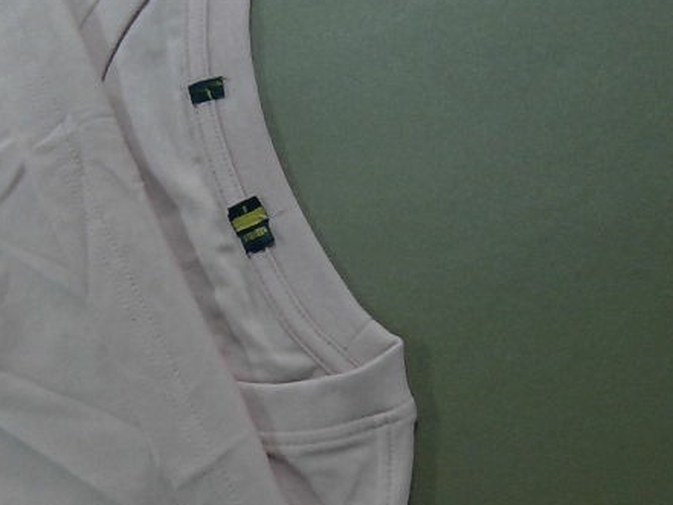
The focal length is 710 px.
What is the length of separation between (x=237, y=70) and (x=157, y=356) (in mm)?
103

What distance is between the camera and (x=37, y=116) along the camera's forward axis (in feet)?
0.838

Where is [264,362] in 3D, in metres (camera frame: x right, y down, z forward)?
(-0.024, 0.037, 0.235)

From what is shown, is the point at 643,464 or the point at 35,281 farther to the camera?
the point at 35,281

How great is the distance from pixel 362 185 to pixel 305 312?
0.046 meters

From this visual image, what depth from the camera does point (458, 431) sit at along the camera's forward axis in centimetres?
22.5

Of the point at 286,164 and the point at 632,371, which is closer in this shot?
the point at 632,371

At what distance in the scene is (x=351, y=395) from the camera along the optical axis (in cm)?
22.7

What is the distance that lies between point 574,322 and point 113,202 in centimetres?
15.9

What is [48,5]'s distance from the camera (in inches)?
10.25

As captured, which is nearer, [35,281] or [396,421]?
[396,421]

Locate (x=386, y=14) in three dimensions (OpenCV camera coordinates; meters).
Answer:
(0.017, -0.080, 0.244)

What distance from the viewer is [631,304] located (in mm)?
222

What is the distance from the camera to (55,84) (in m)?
0.256

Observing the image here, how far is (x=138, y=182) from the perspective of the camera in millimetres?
246

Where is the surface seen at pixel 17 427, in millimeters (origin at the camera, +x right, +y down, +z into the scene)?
(-114, 63, 243)

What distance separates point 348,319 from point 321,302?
0.011 metres

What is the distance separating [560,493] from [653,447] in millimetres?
31

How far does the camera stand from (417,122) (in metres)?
0.238

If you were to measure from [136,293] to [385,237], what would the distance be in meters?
0.088

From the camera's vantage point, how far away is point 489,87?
0.775 feet
